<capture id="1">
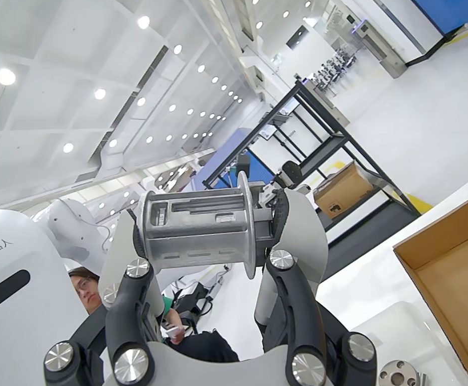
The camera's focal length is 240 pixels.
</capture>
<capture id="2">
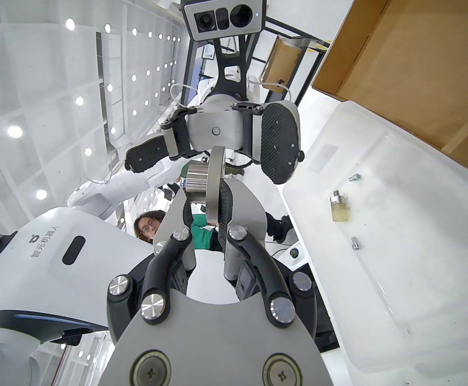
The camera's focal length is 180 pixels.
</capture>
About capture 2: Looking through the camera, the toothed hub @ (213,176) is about 0.12 m away.
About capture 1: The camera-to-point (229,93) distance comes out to 5.31 m.
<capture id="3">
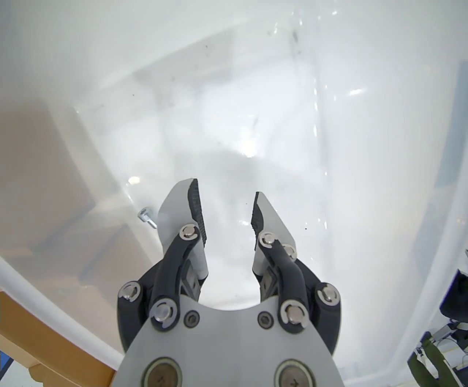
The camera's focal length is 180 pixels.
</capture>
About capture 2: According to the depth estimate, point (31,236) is 0.34 m from the camera.
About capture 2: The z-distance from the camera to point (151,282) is 0.06 m.
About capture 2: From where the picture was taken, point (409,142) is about 0.23 m away.
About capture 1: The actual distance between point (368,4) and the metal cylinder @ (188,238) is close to 4.64 m.
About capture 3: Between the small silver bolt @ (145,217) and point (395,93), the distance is 0.23 m.
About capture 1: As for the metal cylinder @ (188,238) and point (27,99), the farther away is point (27,99).
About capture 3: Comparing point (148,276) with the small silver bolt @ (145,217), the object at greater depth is the small silver bolt @ (145,217).
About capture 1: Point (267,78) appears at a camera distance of 5.14 m.
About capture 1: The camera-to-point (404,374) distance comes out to 0.31 m.
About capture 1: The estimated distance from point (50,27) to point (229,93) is 3.40 m.
